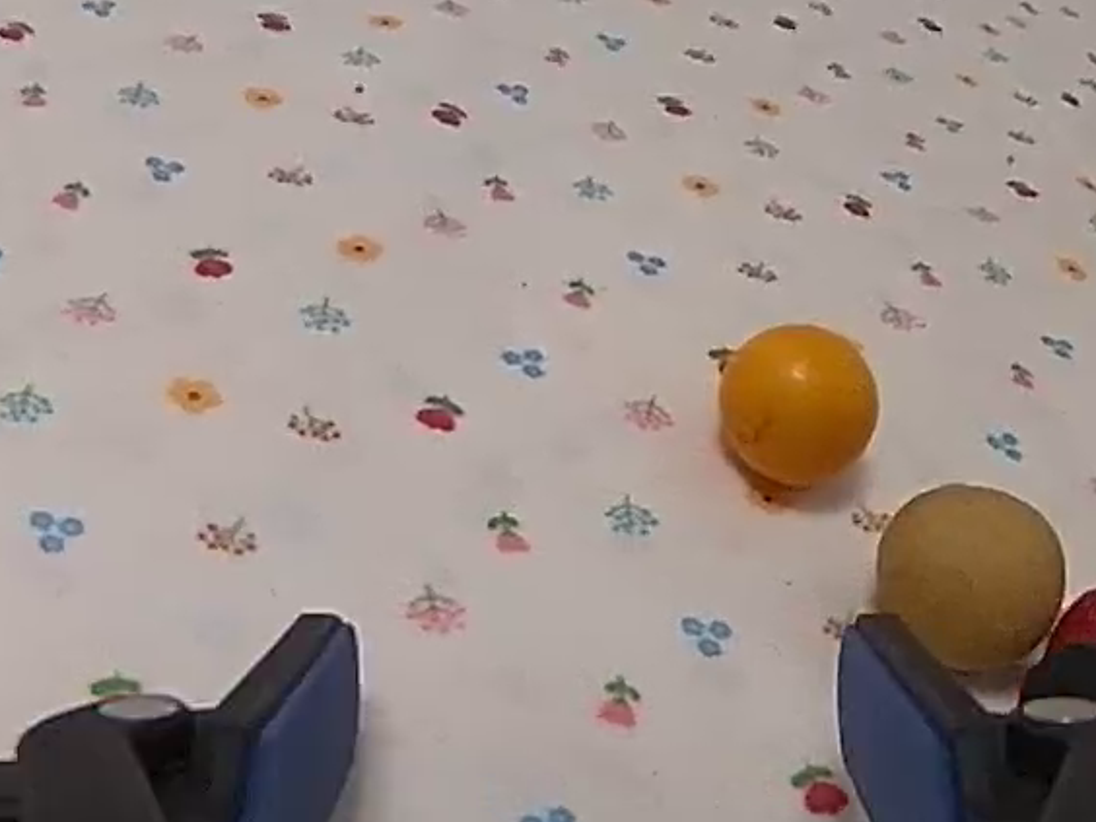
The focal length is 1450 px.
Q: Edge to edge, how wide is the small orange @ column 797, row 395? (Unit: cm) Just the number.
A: 2.4
